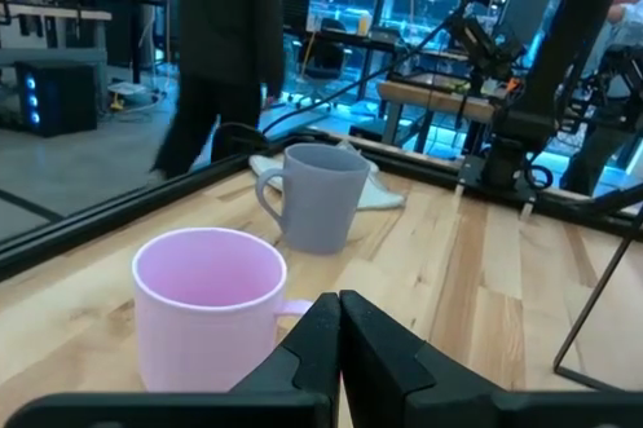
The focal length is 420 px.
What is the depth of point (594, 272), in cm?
51.0
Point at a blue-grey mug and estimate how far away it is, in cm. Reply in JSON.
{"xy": [320, 194], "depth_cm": 40.7}
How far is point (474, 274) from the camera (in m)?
0.460
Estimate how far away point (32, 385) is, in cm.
25.5
